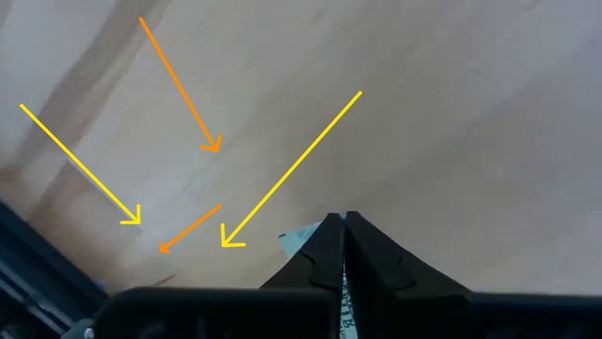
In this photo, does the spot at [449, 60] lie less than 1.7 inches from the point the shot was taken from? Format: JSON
{"estimate": false}

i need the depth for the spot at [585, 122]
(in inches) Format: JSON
{"estimate_in": 3.6}

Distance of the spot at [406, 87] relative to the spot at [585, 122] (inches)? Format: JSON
{"estimate_in": 2.1}

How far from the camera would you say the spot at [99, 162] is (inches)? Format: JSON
{"estimate_in": 5.4}

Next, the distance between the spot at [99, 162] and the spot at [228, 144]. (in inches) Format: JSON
{"estimate_in": 2.6}

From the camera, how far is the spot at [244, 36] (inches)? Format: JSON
{"estimate_in": 4.0}

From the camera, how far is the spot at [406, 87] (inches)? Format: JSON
{"estimate_in": 3.8}

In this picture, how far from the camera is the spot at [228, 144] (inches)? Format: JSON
{"estimate_in": 4.7}

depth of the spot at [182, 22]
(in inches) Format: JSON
{"estimate_in": 4.1}

